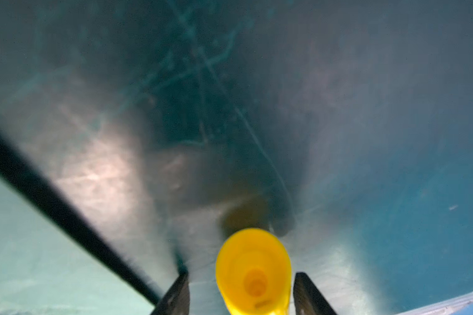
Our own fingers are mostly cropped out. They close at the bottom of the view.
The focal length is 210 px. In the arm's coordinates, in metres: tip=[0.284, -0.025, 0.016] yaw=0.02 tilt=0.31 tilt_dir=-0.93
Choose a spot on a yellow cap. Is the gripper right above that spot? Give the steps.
Yellow cap: pixel (253, 269)
Going straight down, the gripper lands at: (243, 260)
Error right in the image ~ 0.000 m
Error up in the image ~ 0.026 m (as if seen from straight overhead; perspective puts the point's pixel below the landing spot)
Image right, in the arm's axes = (cos(yaw), sin(yaw)) = (cos(0.02), sin(0.02)) = (1.000, 0.020)
Image up, in the arm's axes = (-sin(yaw), cos(yaw)) = (-0.020, 1.000)
Move = error right * image right + error up * image up = 0.000 * (1.000, 0.020) + 0.026 * (-0.020, 1.000) = (-0.001, 0.026) m
New position = tip + move = (0.284, -0.025) + (-0.001, 0.026) = (0.283, 0.001) m
Distance to move = sqrt((-0.001)**2 + 0.026**2) = 0.026 m
Lined up (within 0.02 m)? 0.026 >= 0.02, so no
